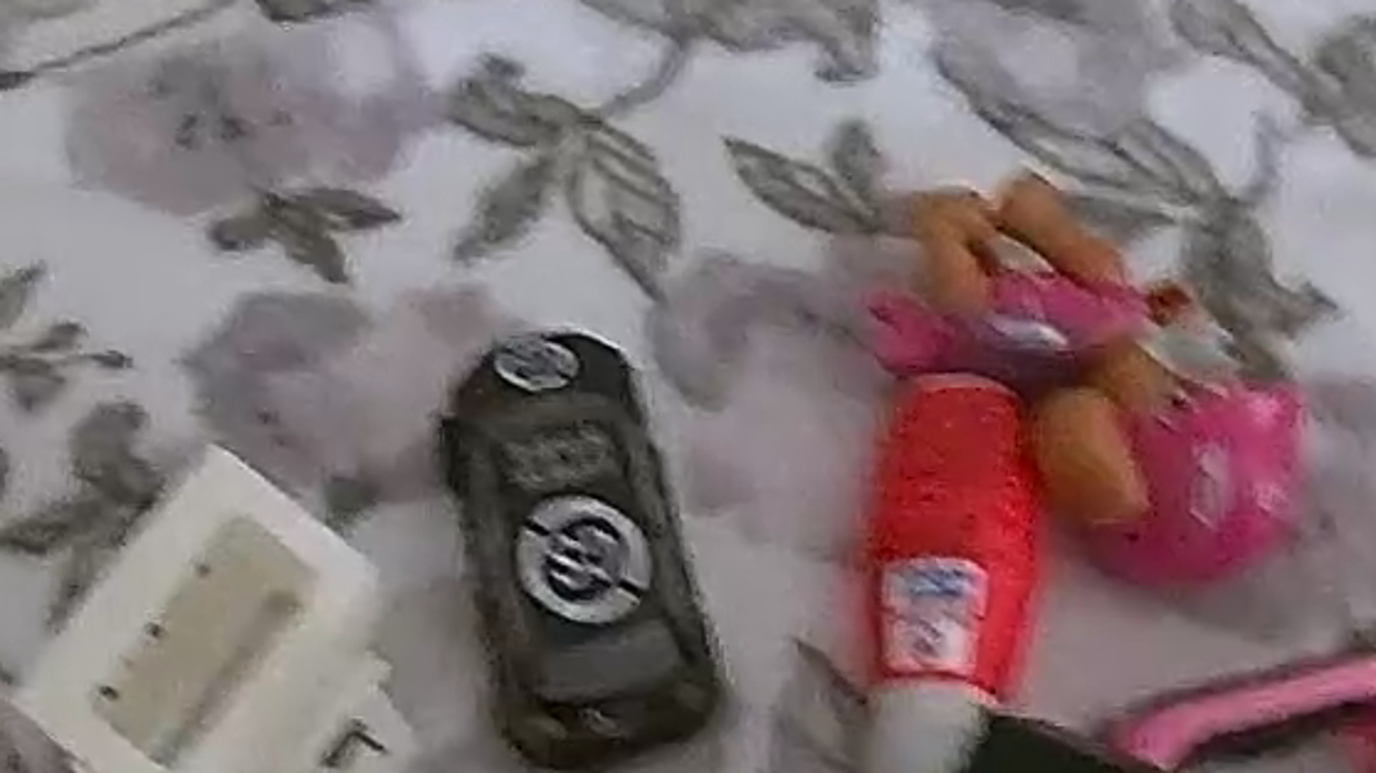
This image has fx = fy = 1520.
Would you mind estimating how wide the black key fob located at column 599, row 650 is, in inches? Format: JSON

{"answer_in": 1.3}

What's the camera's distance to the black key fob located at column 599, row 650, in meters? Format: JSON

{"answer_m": 0.207}

